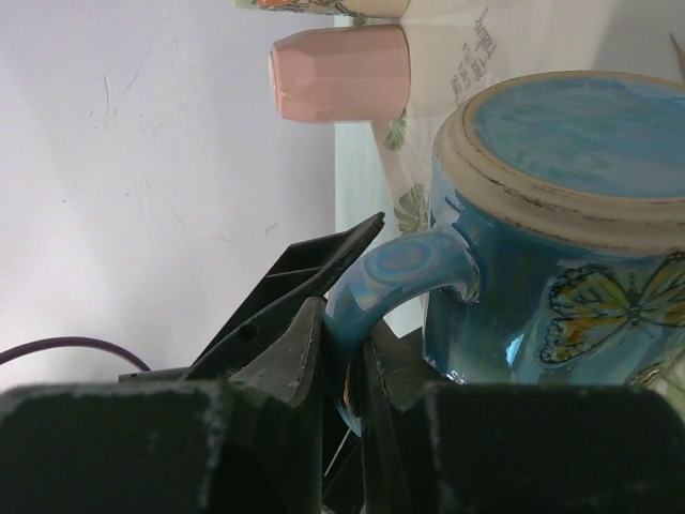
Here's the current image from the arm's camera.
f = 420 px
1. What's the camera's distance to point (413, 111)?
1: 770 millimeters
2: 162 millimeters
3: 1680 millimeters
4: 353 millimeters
4
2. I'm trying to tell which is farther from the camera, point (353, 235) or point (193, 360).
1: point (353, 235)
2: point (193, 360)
2
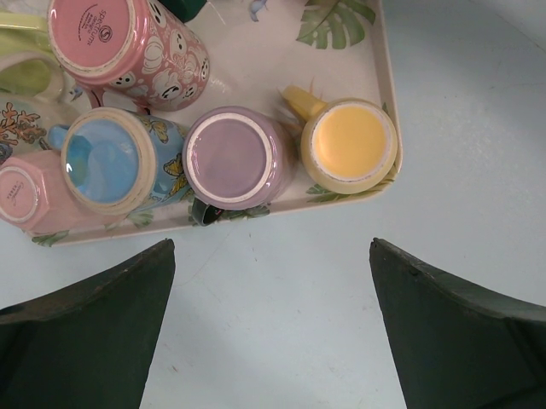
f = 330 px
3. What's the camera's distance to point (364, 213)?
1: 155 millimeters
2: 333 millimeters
2
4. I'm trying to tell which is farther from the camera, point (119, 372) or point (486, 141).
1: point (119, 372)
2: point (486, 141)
2
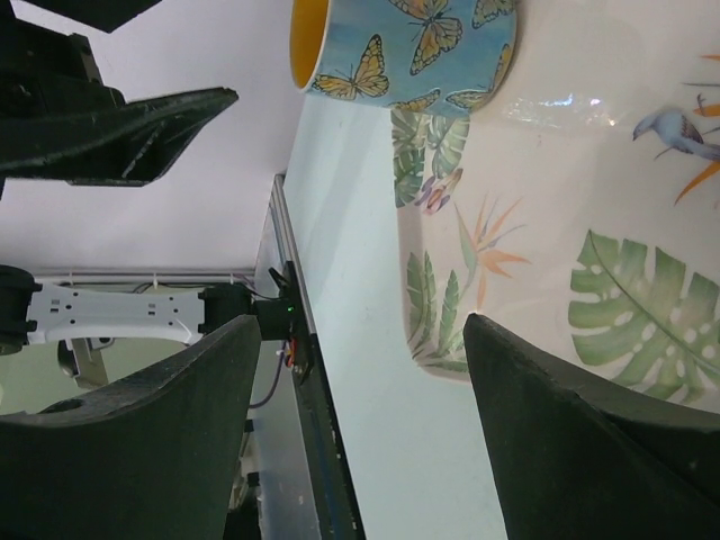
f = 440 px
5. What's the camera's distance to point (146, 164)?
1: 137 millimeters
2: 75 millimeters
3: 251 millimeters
3
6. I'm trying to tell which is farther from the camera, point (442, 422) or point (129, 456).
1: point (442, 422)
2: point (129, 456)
1
